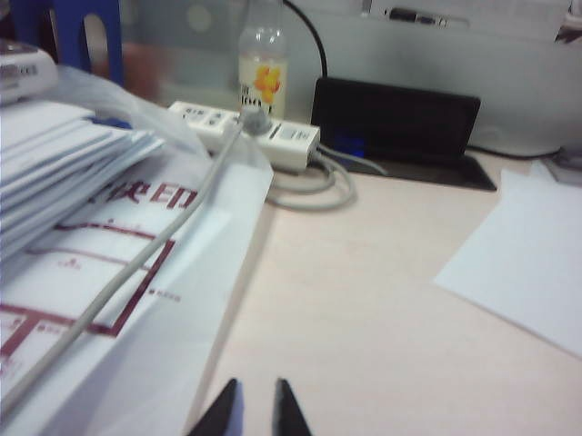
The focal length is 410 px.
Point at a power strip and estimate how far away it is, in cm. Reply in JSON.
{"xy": [287, 144], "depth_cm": 47.1}
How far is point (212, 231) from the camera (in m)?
0.337
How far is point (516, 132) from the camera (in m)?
0.632
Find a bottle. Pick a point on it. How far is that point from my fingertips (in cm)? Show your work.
Where the fingertips would meet: pixel (258, 384), depth: about 9.5 cm
Bottle: pixel (261, 41), depth: about 50.2 cm
Forward = object depth - fingertip depth = 50.2 - 9.5 = 40.7 cm
Right of the fingertips: about -3.6 cm
Down from the fingertips: about -25.4 cm
Total distance = sqrt(forward^2 + right^2 + down^2) = sqrt(40.7^2 + (-3.6)^2 + (-25.4)^2) = 48.1 cm
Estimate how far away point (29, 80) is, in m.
0.375
